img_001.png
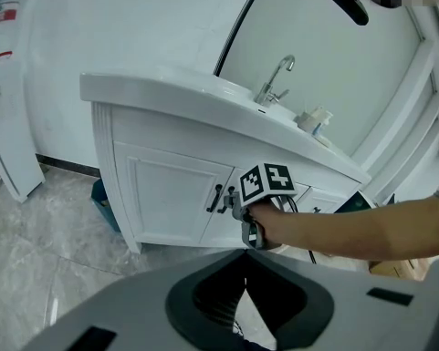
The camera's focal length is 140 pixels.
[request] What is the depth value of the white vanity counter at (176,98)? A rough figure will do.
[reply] 21 centimetres or so.
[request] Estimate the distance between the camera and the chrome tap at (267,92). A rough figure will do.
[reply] About 59 centimetres from the camera.
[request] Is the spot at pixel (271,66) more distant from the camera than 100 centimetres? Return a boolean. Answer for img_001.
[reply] False
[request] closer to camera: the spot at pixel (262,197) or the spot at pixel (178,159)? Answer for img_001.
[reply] That's the spot at pixel (262,197).
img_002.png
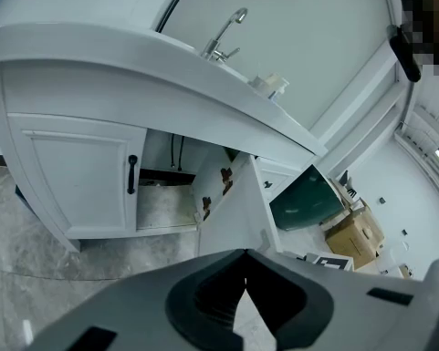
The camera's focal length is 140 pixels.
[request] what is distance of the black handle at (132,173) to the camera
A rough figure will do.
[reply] About 28 centimetres.
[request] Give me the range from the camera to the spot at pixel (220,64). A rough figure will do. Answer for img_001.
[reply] I'd estimate 67 centimetres.
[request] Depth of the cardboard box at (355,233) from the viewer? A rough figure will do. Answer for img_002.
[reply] Maybe 110 centimetres.
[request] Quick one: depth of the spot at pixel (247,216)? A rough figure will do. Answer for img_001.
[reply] I'd say 25 centimetres.
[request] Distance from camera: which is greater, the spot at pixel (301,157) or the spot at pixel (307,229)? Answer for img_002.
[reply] It's the spot at pixel (307,229).
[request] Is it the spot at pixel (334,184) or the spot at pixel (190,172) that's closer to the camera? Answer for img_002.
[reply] The spot at pixel (190,172), by the look of it.
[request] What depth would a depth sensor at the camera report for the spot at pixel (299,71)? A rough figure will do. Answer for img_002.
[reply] 80 centimetres from the camera.
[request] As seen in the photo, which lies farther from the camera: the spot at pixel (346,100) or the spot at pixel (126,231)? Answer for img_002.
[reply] That's the spot at pixel (346,100).
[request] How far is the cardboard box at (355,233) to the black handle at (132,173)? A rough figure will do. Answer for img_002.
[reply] Around 212 centimetres.
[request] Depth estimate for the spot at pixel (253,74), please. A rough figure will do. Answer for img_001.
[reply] Its depth is about 71 centimetres.
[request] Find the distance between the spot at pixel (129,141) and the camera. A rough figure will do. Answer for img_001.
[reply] Roughly 28 centimetres from the viewpoint.
